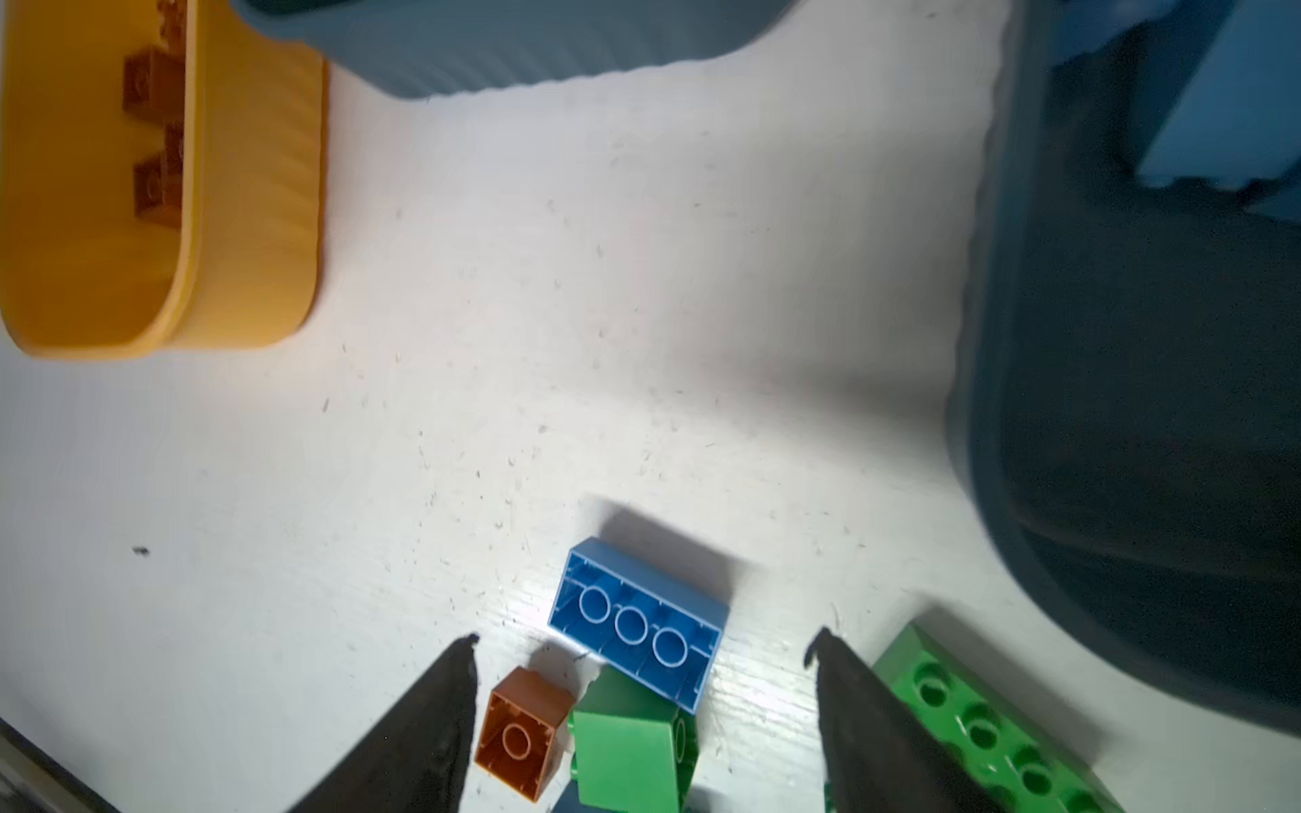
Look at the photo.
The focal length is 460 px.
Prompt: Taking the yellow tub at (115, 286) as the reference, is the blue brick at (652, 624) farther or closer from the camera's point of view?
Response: closer

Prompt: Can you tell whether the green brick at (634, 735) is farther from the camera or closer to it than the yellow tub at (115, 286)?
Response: closer

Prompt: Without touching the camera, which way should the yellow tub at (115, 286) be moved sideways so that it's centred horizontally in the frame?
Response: right

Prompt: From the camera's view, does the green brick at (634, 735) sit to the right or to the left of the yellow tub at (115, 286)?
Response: right

